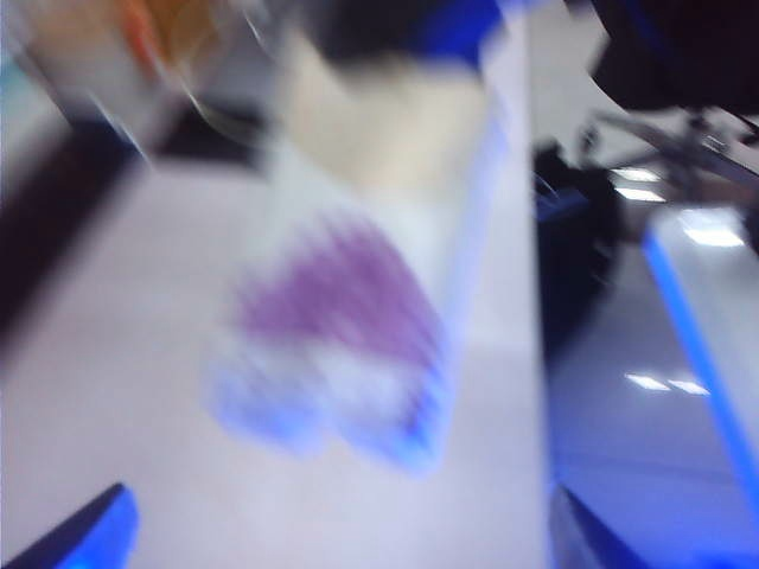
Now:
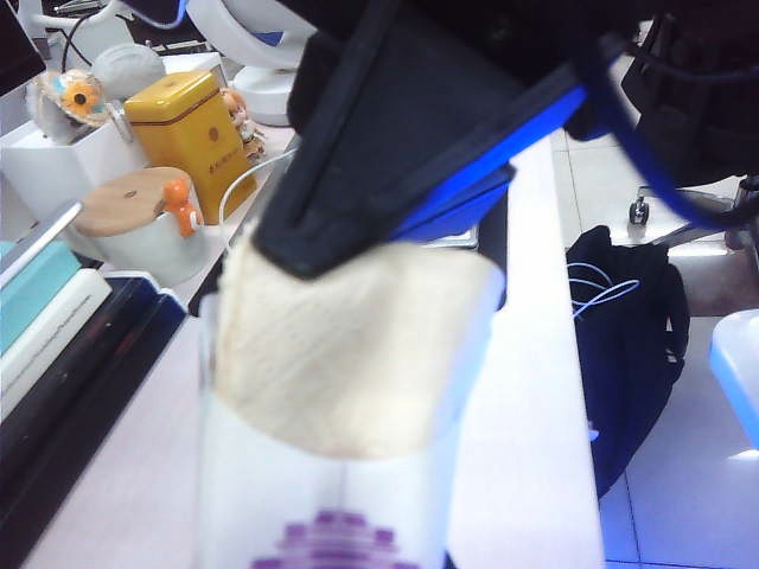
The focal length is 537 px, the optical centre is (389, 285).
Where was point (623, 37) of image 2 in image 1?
moved
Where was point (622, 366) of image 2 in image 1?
[555, 280]
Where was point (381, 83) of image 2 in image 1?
moved
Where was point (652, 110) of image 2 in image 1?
[622, 28]
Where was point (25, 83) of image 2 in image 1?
out of view
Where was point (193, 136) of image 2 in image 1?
out of view
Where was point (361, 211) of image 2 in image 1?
moved
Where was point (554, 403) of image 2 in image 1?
[507, 271]
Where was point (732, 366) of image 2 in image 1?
[667, 253]
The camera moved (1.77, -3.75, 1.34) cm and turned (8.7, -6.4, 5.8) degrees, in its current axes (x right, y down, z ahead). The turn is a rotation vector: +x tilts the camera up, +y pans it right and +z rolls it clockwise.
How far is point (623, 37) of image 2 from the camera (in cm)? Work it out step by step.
In image 1: it moved, so can't triangulate
Depth by eye: about 10.6 cm
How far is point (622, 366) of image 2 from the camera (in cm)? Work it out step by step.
In image 1: (555, 280)
Lens distortion: small
Without the rotation = (555, 280) rotated by (-8.7, 6.4, -5.8) degrees = (628, 343)
Shift in y = 343 - 366 = -23 px
Pixels from centre = 343 - 285 = 58 px
Depth = (focal length * move down - pixels from centre * move ahead) / shift = (537 * (-3.75) - 58 * 1.34) / (-23) = (-2013.75 - 77.72) / (-23) = -2091.47 / (-23) = 90.9 cm
